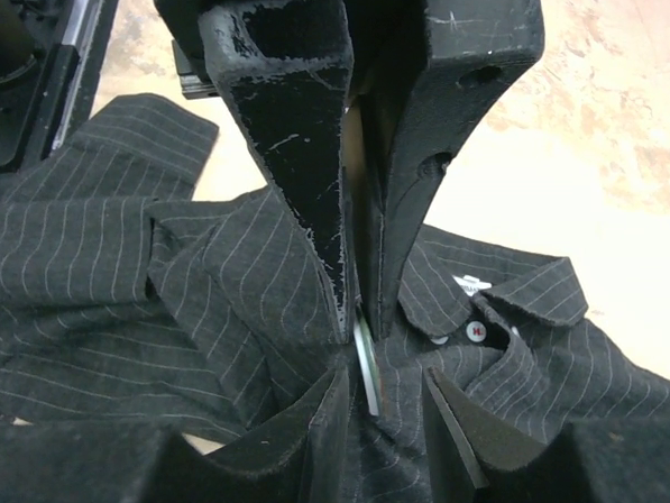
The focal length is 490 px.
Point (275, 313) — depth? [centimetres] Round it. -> The depth is 23 cm.
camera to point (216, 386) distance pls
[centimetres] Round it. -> Estimated at 28 cm.
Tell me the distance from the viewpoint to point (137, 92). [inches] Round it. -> The camera is 16 in from point (137, 92).
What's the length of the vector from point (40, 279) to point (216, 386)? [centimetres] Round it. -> That's roughly 11 cm.
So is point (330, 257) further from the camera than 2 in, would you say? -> Yes
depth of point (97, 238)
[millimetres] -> 290 mm, roughly.
